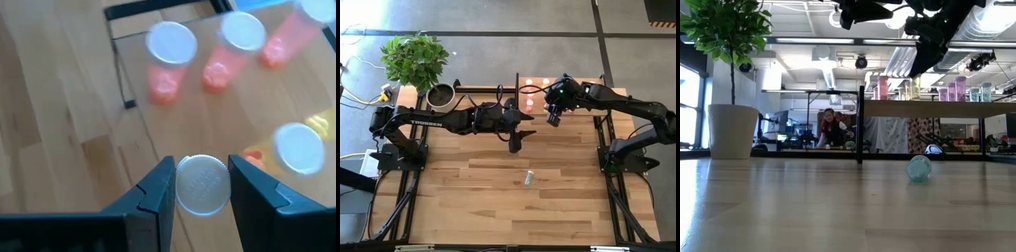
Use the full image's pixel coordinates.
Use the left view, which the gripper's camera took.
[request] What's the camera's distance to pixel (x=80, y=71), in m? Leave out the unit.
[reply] 0.343
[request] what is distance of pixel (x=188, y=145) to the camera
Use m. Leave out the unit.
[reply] 0.172
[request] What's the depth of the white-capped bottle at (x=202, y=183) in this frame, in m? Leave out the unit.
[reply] 0.101
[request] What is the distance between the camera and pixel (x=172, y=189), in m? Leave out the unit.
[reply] 0.085
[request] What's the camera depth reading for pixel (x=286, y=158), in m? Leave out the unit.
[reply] 0.111
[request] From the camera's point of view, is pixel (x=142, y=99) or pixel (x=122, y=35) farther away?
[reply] pixel (x=122, y=35)
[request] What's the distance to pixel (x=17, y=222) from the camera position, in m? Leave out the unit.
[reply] 0.036
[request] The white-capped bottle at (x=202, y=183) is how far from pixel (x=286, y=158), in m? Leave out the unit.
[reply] 0.047
